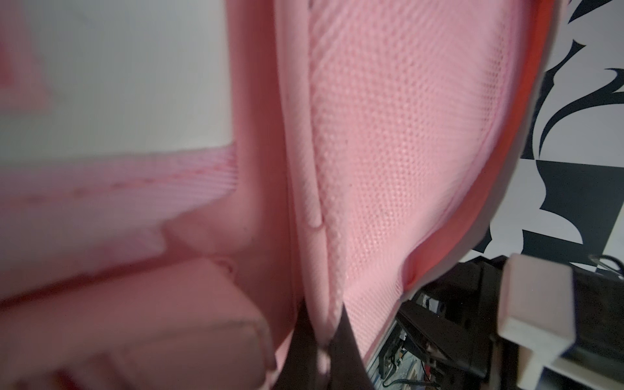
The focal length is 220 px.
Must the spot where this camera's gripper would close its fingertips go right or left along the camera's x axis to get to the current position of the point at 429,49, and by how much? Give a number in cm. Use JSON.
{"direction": "right", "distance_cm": 3.0}

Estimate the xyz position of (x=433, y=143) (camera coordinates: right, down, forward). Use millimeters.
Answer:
(38, -14, 73)

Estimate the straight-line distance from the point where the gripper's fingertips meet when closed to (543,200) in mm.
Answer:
652

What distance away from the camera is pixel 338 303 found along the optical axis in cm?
7.0

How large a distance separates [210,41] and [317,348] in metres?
0.081

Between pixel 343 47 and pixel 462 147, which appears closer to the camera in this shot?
pixel 343 47

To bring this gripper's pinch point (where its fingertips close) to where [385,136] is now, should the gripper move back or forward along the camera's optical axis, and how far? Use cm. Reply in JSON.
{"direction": "back", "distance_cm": 3.3}

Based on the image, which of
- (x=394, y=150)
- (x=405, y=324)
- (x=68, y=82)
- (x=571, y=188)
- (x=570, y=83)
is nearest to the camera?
(x=68, y=82)

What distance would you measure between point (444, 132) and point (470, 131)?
17 millimetres

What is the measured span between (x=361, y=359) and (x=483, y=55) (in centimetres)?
9.5

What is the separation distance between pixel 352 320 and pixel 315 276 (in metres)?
0.050

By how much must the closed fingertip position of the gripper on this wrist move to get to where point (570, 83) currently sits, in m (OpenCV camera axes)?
(0.488, -0.239, 0.329)

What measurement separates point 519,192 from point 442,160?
0.620m

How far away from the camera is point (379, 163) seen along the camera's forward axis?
64mm

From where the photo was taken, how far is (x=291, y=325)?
0.082 metres

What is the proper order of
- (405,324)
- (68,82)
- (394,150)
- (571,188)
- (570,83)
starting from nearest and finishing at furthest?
1. (68,82)
2. (394,150)
3. (405,324)
4. (570,83)
5. (571,188)

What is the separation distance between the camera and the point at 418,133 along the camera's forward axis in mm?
67

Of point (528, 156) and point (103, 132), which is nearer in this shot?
point (103, 132)

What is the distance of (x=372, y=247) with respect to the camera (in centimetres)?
8.4

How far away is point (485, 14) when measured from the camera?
65 mm

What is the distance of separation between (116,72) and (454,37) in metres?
0.079

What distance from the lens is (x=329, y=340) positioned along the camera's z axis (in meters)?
0.069

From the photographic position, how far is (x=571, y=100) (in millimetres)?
428

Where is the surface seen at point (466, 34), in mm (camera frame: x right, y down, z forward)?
(42, -41, 63)

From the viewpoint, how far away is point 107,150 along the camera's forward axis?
0.042m

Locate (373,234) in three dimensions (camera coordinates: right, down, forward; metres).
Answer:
(0.020, 0.016, 0.080)

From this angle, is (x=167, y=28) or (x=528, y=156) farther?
(x=528, y=156)
